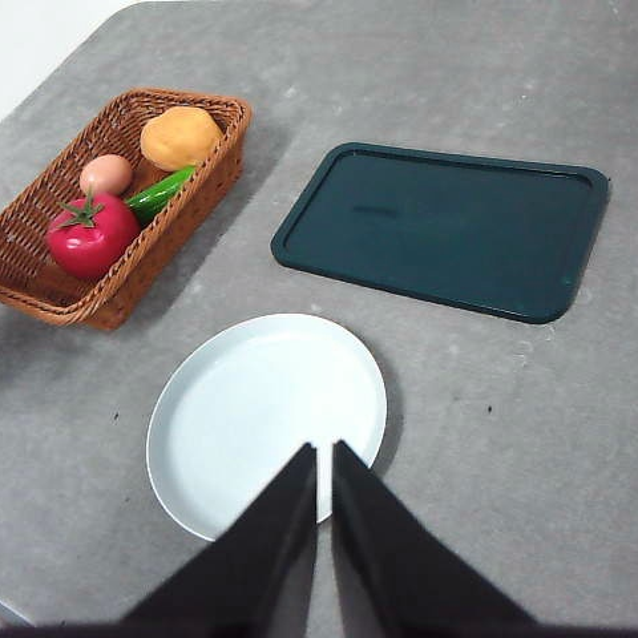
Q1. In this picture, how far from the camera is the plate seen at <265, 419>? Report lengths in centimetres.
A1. Estimated at 45.7 centimetres.

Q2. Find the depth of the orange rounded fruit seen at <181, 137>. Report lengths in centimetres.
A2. That's 59.5 centimetres.

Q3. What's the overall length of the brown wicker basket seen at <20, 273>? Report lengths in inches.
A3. 11.3 inches or so.

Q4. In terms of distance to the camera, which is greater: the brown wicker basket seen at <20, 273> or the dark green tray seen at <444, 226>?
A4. Probably the brown wicker basket.

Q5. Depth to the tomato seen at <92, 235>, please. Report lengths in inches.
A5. 21.3 inches from the camera.

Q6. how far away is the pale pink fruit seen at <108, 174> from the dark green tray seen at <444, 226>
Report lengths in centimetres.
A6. Close to 35.1 centimetres.

